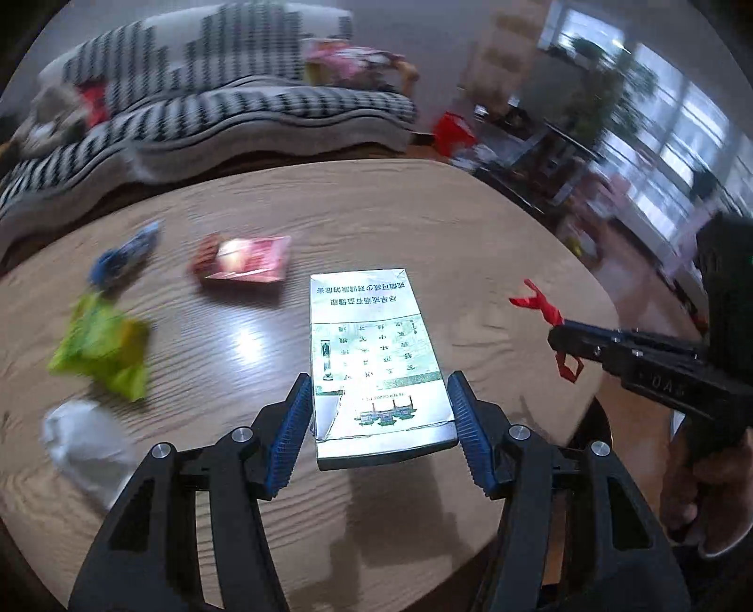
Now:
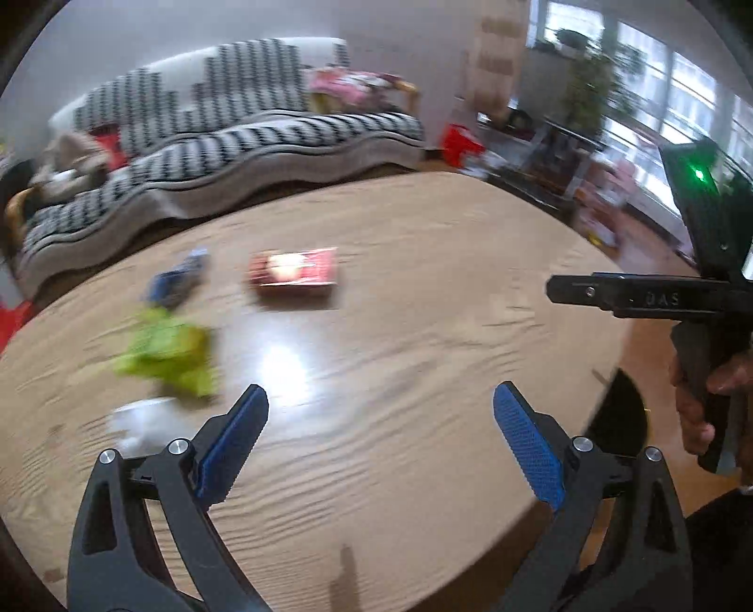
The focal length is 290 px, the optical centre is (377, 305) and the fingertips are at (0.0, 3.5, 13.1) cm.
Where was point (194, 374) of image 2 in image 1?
[130, 374]
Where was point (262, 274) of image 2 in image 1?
[210, 260]
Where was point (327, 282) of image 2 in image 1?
[276, 278]
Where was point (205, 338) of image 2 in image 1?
[144, 332]
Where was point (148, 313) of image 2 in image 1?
[88, 298]
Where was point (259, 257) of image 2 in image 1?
[210, 241]
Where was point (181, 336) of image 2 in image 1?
[114, 334]
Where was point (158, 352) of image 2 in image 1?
[89, 350]
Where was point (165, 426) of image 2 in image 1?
[94, 436]
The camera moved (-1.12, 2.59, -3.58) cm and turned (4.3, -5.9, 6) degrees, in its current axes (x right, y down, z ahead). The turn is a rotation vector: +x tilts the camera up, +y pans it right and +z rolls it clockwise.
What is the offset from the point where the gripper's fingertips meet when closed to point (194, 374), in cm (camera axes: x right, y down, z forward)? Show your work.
Match in image 1: (130, 374)
Lens distortion: too large to triangulate
Depth by eye ≈ 19.8 cm
Right of the camera ≈ -15.0 cm
Down from the camera ≈ 5.7 cm
From the fingertips = (right, down, depth) − fingertips = (-15.0, 5.7, 19.8) − (0.0, 3.5, 13.1) = (-15.0, 2.2, 6.7) cm
Between the fingers? no
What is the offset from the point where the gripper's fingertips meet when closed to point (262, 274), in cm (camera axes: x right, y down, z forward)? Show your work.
Match in image 1: (210, 260)
Lens distortion: significant, but it mostly cancels in the depth
Corrected for the turn = (210, 260) rotated by (-4.3, 5.9, -6) degrees = (246, 299)
Shift in y = 299 − 274 = 25 px
Pixels from centre = 299 − 305 = -6 px
Depth = (focal length × move down − pixels from centre × move ahead) ÷ shift = (290 × 2.59 − (-6) × (-3.58)) ÷ 25 = (751.1 − 21.48) ÷ 25 = 729.62 ÷ 25 = 29.2 cm
Right of the camera ≈ -12.4 cm
Down from the camera ≈ -3.3 cm
From the fingertips = (right, down, depth) − fingertips = (-12.4, -3.3, 29.2) − (0.0, 3.5, 13.1) = (-12.4, -6.8, 16.1) cm
Between the fingers? no
